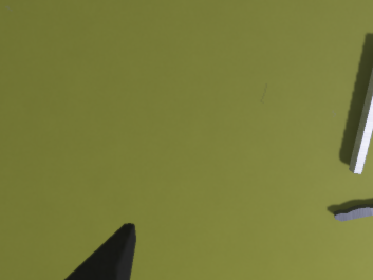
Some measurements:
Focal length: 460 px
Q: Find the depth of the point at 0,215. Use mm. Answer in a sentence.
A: Relative to the camera, the point at 0,215 sits at a depth of 226 mm.
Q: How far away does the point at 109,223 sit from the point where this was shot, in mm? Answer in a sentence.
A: Looking through the camera, the point at 109,223 is about 227 mm away.
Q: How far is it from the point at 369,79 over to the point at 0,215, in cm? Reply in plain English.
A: Straight-line distance, the point at 369,79 to the point at 0,215: 17.7 cm.
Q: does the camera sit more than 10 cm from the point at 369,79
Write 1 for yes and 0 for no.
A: 1
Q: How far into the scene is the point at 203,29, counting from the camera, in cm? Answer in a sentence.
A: Measured from the camera, the point at 203,29 is 17.4 cm away.
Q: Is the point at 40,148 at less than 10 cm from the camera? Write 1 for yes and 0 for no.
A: 0
